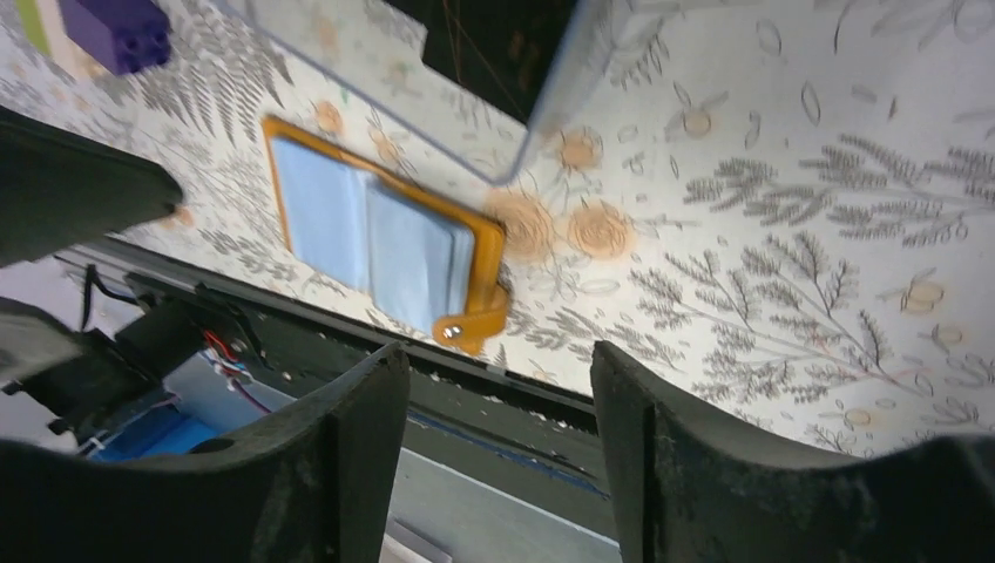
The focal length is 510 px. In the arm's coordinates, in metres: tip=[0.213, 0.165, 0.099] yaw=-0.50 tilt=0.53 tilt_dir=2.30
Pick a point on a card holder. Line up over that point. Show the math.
Card holder: pixel (374, 231)
Going straight down, the gripper lands at: (611, 199)
Error right in the picture ≈ -0.127 m
Error up in the picture ≈ -0.049 m
Picture right, in the arm's axes = (cos(yaw), sin(yaw)) = (cos(-0.50), sin(-0.50)) = (0.878, -0.479)
Picture up, in the arm's axes = (-sin(yaw), cos(yaw)) = (0.479, 0.878)
Move = error right × picture right + error up × picture up = -0.127 × (0.878, -0.479) + (-0.049) × (0.479, 0.878) = (-0.135, 0.018) m
Goal = tip + move = (0.213, 0.165) + (-0.135, 0.018) = (0.078, 0.183) m
Length of the move = √((-0.135)² + 0.018²) = 0.136 m
Lined up to begin with (within 0.02 m)? 0.136 ≥ 0.02, so no
